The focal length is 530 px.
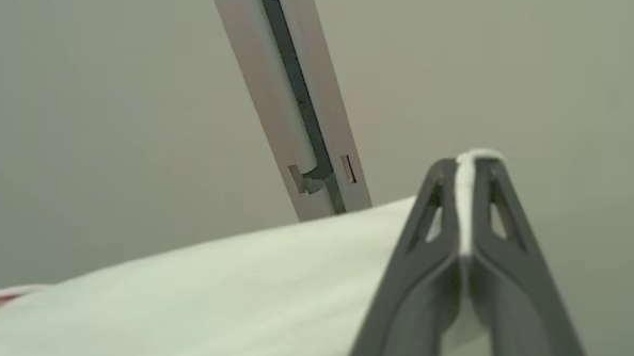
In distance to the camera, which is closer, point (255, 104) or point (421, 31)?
point (421, 31)

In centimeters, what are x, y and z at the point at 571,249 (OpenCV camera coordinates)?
(29.6, 8.9, 57.8)

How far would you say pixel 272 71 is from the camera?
0.540 metres

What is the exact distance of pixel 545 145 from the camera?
523 millimetres

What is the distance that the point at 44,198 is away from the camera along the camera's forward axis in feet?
2.072

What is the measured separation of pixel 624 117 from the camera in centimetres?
49.2

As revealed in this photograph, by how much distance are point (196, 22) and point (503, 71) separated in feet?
0.980

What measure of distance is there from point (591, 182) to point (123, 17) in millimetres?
503

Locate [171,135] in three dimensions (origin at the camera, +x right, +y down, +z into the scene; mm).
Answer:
(-144, -44, 581)

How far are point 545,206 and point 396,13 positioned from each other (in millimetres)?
273

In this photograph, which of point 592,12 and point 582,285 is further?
point 582,285

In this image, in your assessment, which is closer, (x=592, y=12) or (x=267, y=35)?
(x=592, y=12)

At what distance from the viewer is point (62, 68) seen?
1.833 ft

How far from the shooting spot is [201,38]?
528 millimetres

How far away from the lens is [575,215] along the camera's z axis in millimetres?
556

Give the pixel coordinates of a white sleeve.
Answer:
(192, 325)

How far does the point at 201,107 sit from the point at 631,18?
0.437 m

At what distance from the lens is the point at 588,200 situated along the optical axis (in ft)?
1.786
